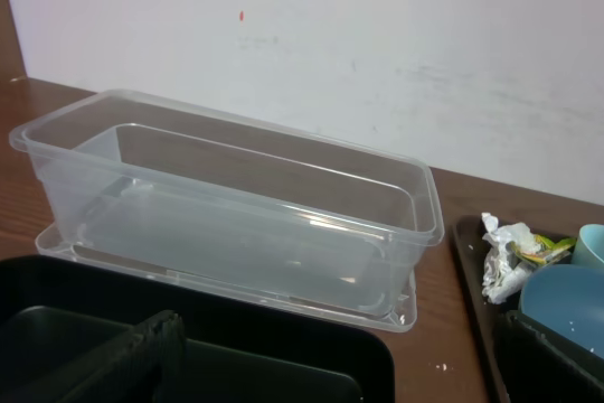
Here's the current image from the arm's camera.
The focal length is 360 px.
1. By how much should the gripper move forward to bring its tips level with the black tray at pixel (267, 354)? Roughly is fine.
I'd say 5 inches.
2. What move in the plane at right angles to the fingers makes the tool tip face the black tray at pixel (267, 354) head-on? Roughly is fine.
Shift it 2 inches left and 5 inches down.
